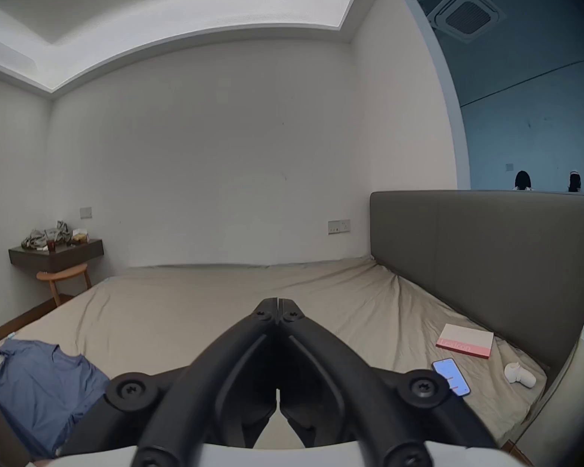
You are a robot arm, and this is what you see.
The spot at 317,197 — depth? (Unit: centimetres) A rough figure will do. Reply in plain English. Relative to the camera, the spot at 317,197 sits at a depth of 152cm.
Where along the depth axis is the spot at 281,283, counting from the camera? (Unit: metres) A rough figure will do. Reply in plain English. In camera coordinates, the spot at 281,283 has a depth of 1.22m.
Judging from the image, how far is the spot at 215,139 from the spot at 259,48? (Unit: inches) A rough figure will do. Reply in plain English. The estimated distance from the spot at 259,48 to the spot at 215,139 is 35in.
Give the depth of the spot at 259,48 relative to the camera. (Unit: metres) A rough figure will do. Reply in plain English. Seen from the camera, the spot at 259,48 lies at a depth of 1.26m.
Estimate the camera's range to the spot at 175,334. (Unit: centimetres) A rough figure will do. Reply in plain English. The camera is separated from the spot at 175,334 by 70cm.
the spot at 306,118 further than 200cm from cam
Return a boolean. False
